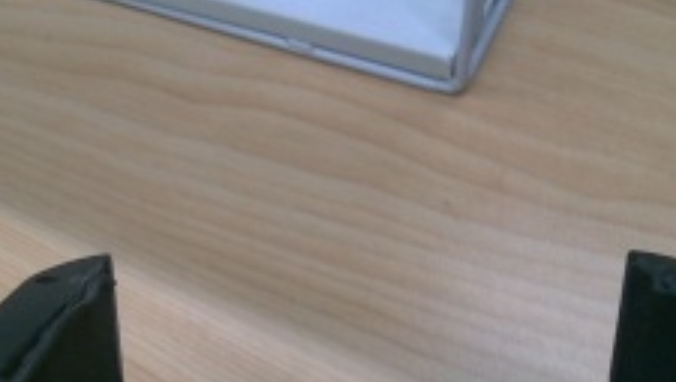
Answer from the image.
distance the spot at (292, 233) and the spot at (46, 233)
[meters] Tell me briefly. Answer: It's about 0.077 m.
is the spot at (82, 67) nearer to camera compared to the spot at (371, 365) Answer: No
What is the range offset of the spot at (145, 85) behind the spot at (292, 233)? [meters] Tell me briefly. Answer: Close to 0.039 m.
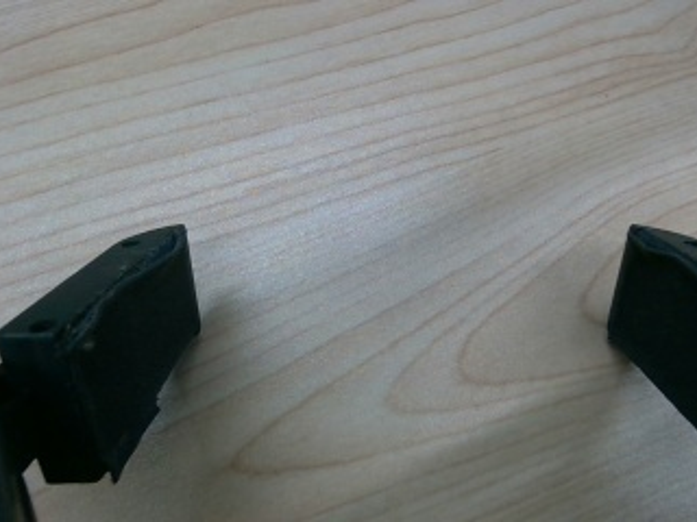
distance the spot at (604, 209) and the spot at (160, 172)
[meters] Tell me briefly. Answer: It's about 0.108 m.
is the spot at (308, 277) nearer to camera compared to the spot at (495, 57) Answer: Yes
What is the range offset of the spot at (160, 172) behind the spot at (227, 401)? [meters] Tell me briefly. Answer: Close to 0.023 m.
